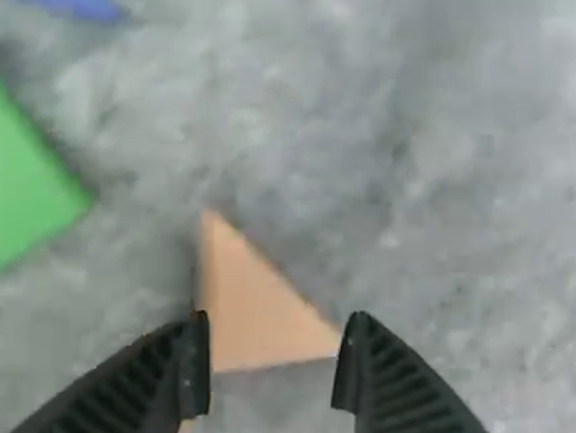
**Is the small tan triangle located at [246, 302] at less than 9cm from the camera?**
No

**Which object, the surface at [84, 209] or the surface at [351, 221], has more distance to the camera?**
The surface at [351, 221]

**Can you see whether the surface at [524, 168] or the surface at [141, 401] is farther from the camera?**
The surface at [524, 168]

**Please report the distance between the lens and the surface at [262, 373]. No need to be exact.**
15cm

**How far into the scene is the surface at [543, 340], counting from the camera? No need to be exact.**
18cm

